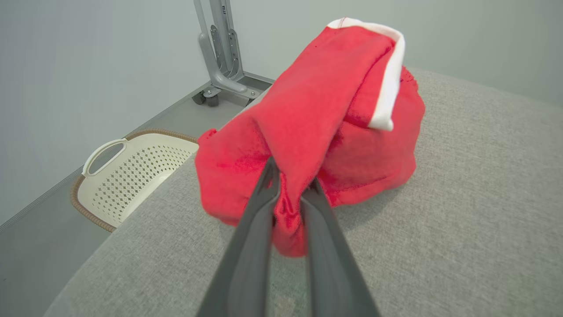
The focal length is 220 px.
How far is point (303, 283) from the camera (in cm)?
13.0
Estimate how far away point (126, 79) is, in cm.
59.5
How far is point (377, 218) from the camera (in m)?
0.15
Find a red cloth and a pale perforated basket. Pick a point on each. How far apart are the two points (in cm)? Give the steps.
Red cloth: at (315, 124), depth: about 9.5 cm
Pale perforated basket: at (110, 190), depth: about 52.6 cm
Difference in the image plane: about 45.2 cm
Depth difference = 52.6 - 9.5 = 43.1 cm
Straight-line distance = sqrt(difference in the image plane^2 + depth difference^2) = sqrt(45.2^2 + 43.1^2) = 62.5 cm
